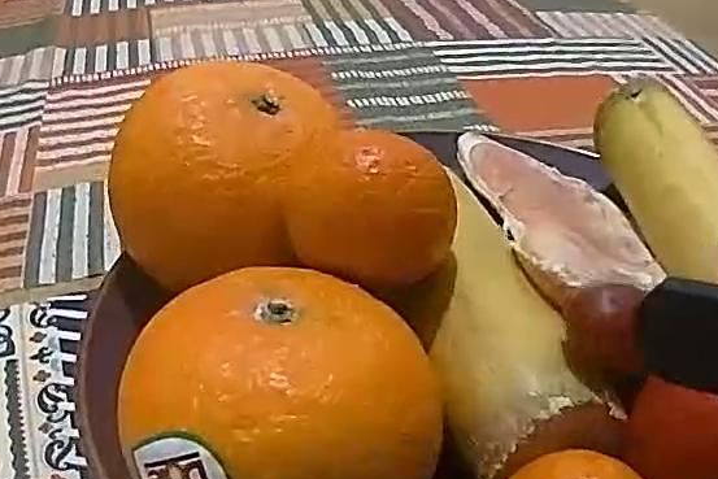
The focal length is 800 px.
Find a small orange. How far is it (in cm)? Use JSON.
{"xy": [368, 201], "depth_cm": 16.1}
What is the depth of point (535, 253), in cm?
18.4
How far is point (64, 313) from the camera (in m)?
0.226
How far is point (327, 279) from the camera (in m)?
0.157
